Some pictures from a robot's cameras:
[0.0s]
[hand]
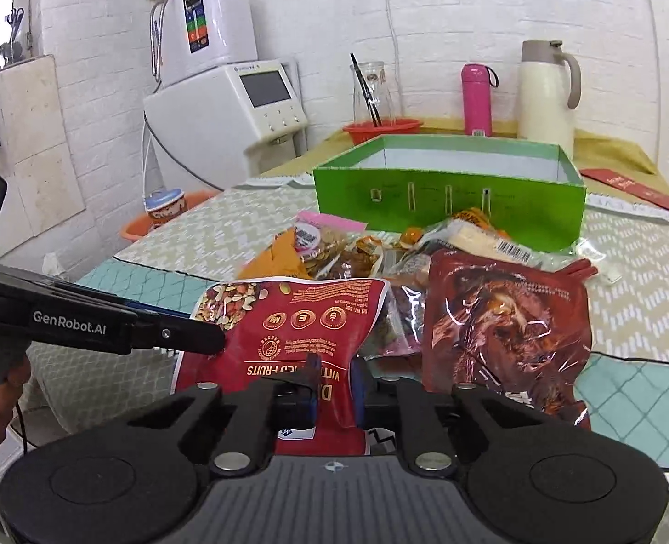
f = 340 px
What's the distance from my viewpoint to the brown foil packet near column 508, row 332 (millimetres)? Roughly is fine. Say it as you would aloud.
One hundred sixty-three millimetres

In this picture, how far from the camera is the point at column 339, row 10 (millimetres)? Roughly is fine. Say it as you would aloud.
Seven hundred eight millimetres

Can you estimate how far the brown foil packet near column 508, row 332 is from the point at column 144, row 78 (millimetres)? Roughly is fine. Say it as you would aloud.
One thousand two hundred sixty-nine millimetres

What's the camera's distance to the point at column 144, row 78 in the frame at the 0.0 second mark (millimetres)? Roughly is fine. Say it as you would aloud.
Nine hundred fourteen millimetres

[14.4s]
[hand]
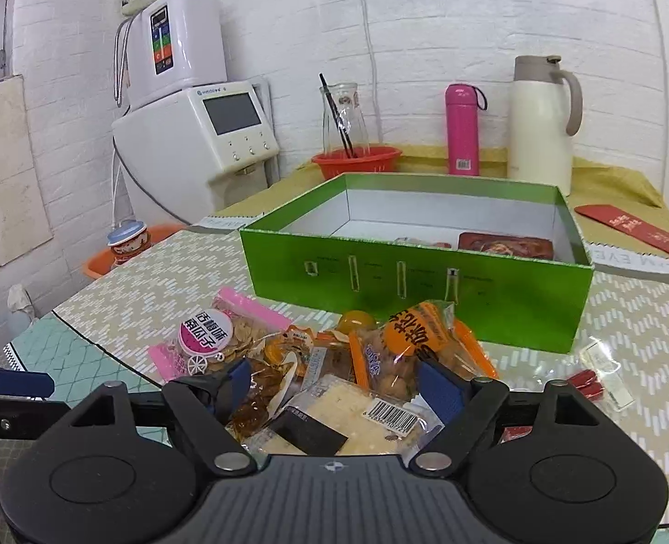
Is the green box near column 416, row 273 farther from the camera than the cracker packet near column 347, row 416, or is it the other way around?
The green box

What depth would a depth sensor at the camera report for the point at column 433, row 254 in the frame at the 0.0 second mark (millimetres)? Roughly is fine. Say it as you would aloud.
Two hundred eleven millimetres

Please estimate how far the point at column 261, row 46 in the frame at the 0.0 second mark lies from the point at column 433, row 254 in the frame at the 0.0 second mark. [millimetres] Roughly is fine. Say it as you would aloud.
Nine hundred seventy-two millimetres

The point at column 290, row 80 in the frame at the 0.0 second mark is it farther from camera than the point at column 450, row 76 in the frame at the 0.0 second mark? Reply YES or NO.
YES

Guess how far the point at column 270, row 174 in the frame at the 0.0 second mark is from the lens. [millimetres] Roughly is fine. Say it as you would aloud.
Six hundred ninety millimetres

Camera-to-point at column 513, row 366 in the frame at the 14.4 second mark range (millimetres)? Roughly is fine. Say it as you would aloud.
Two hundred millimetres

